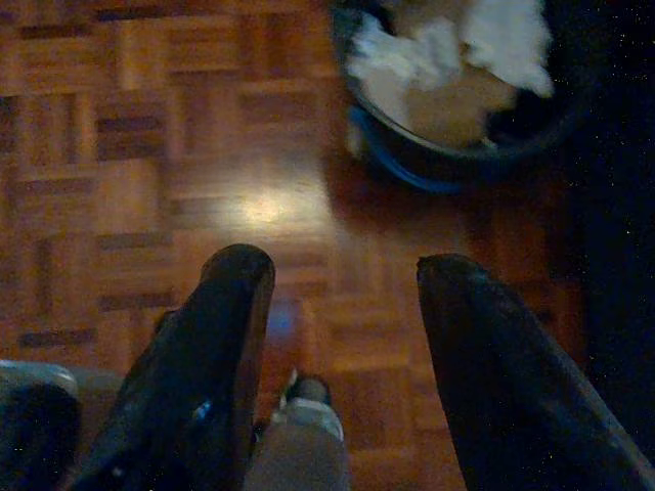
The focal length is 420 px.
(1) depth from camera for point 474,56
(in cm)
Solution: 45.2cm
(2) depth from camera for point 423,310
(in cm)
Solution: 10.4cm
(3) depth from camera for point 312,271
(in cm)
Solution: 66.8cm
